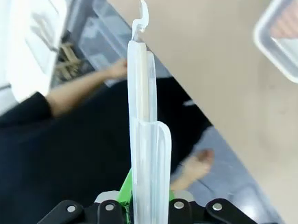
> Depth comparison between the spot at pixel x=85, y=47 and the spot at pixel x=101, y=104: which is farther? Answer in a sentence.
Checking the spot at pixel x=85, y=47 against the spot at pixel x=101, y=104, the farther from the camera turns out to be the spot at pixel x=85, y=47.
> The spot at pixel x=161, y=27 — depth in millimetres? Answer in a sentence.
From the look of it, the spot at pixel x=161, y=27 is 621 mm from the camera.
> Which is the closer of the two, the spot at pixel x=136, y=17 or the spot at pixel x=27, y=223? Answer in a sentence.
Looking at the spot at pixel x=136, y=17 and the spot at pixel x=27, y=223, what sits nearer the lens is the spot at pixel x=27, y=223.
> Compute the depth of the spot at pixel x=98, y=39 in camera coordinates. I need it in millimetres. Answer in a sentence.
The spot at pixel x=98, y=39 is at a depth of 2201 mm.
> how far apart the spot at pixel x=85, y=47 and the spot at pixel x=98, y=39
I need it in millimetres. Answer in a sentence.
The real-world distance between the spot at pixel x=85, y=47 and the spot at pixel x=98, y=39 is approximately 277 mm.
